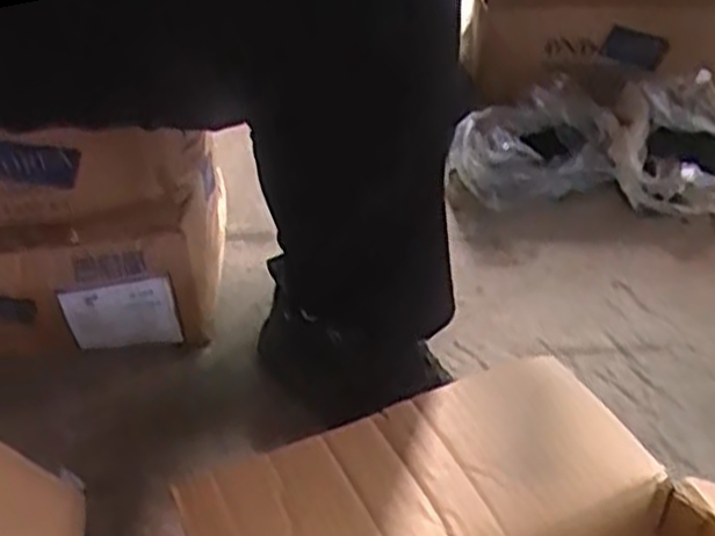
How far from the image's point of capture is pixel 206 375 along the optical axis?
3.037 ft

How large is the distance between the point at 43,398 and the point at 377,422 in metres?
0.406

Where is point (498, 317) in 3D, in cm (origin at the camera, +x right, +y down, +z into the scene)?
(14.2, 5.0, 94.5)

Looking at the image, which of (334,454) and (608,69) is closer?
(334,454)

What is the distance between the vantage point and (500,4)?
121.4cm

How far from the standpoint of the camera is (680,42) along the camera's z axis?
1.218 meters

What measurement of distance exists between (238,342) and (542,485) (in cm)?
39.5

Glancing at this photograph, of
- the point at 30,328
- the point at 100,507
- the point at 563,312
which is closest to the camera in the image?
the point at 100,507

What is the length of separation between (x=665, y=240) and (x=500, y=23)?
0.382 metres

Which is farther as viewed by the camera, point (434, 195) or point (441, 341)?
point (441, 341)

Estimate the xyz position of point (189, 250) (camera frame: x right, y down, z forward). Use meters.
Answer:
(-0.165, -0.018, 0.912)

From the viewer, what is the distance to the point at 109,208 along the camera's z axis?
2.807 feet

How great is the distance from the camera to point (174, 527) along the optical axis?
74.6 centimetres

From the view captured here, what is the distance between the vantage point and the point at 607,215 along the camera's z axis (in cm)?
106.7

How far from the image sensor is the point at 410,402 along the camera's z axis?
0.676 meters

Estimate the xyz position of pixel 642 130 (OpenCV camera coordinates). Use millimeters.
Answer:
(325, -157, 1071)

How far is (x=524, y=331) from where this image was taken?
92.9cm

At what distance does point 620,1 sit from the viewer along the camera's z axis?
1.193 m

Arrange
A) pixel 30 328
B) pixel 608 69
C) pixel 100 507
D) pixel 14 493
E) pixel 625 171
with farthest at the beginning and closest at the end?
pixel 608 69 → pixel 625 171 → pixel 30 328 → pixel 100 507 → pixel 14 493

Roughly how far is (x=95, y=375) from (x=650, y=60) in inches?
31.92

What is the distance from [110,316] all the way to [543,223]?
1.609ft

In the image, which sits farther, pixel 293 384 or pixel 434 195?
pixel 293 384

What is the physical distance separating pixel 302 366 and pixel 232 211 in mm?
333
